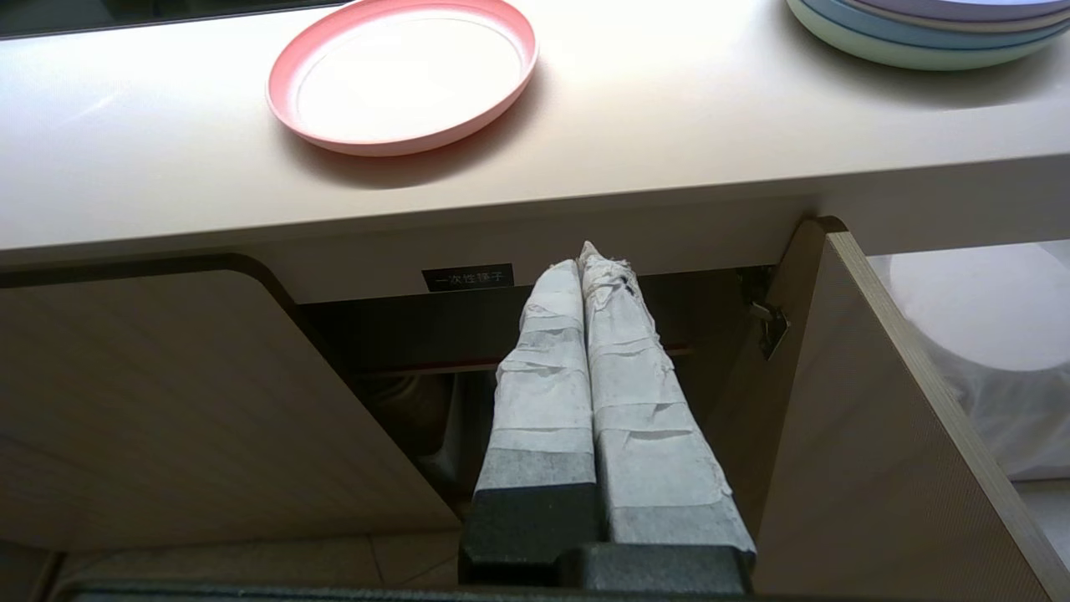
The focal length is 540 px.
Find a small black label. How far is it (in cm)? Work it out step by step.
Position in the image: (466, 277)
Endpoints: (425, 281), (513, 274)
Apparent size = √((513 − 425)² + (281 − 274)²) = 88 px
True size ≈ 6.6 cm
Distance from the camera = focal length × true size / apparent size = 540 × 6.6 / 88 = 40.5 cm
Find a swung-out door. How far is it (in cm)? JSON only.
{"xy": [845, 417], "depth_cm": 36.7}
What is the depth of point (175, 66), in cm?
43.1
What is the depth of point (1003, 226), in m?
0.38
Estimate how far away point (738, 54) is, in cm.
39.5
